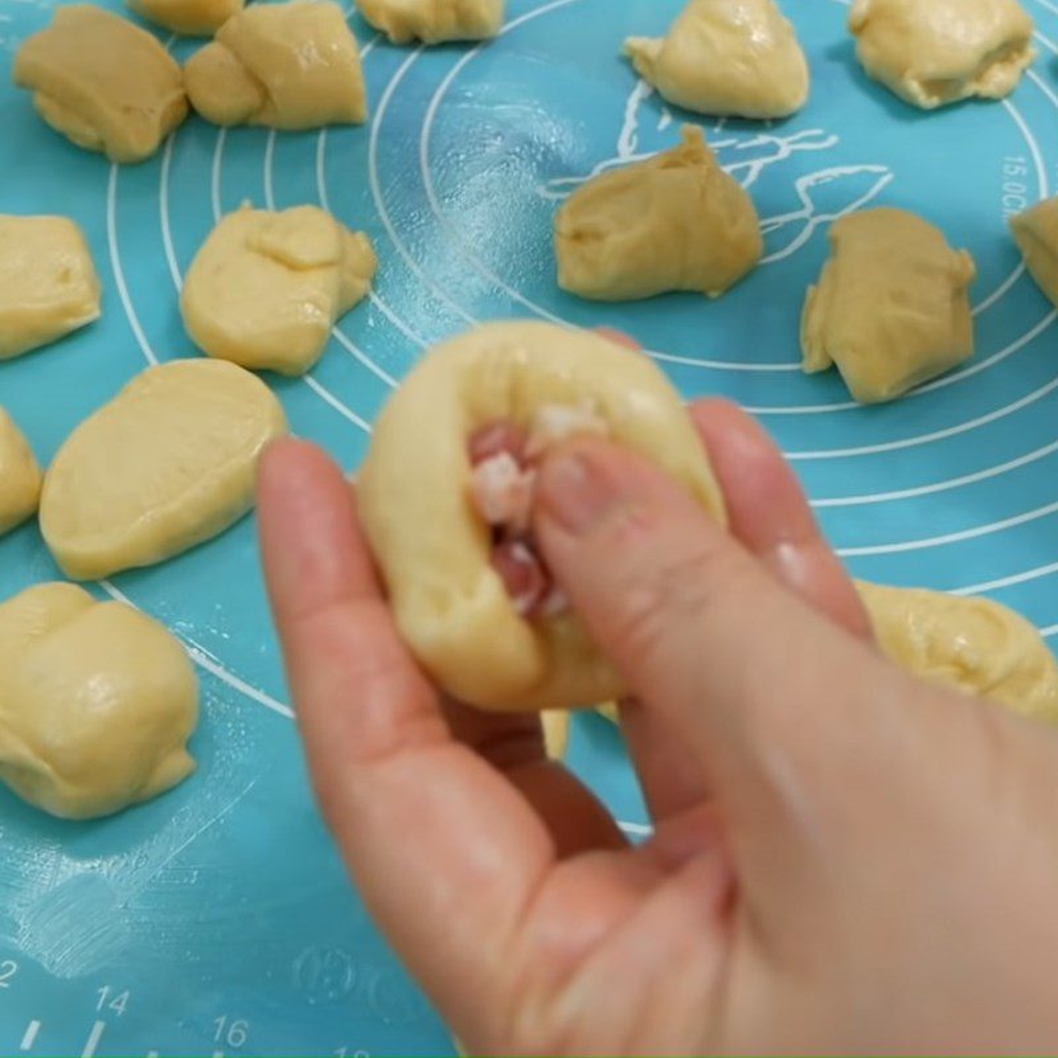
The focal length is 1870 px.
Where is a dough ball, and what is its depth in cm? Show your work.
Location: (462, 540)
Edge pixels: (451, 693), (549, 325)
Size in pixels = sqrt((549 - 451)^2 + (693 - 325)^2) = 381 px
Physical size ≈ 5.3 cm
Depth = focal length * physical size / size in pixels = 1870 * 5.3 / 381 = 26.0 cm
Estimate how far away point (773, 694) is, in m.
0.22
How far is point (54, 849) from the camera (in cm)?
34.1
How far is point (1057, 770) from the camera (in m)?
0.23
